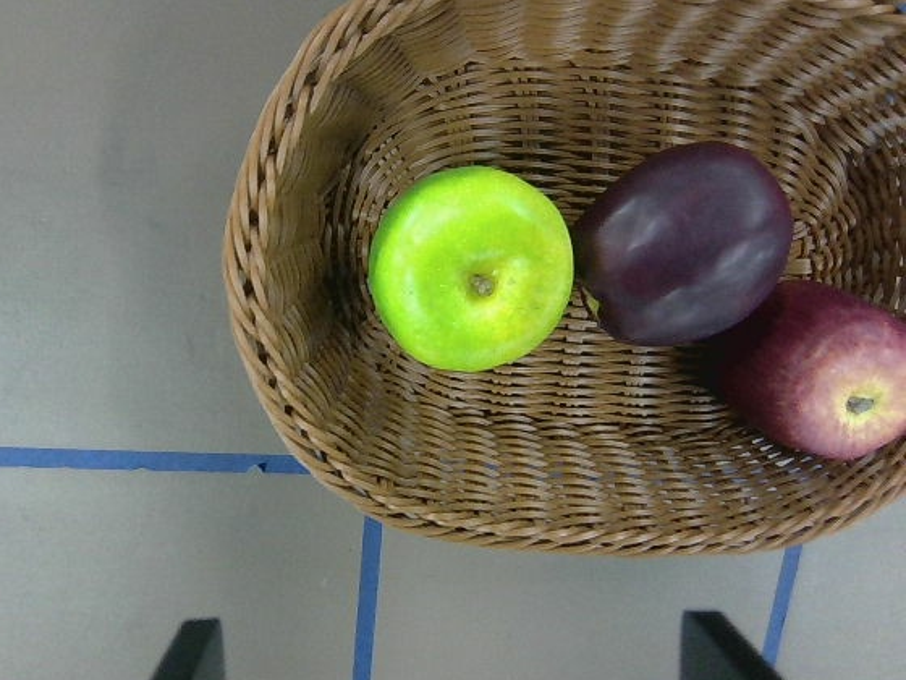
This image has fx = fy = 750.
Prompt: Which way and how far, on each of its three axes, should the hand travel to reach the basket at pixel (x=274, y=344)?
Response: left: 6 cm, then up: 5 cm, then forward: 14 cm

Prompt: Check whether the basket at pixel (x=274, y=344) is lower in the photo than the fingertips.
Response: no

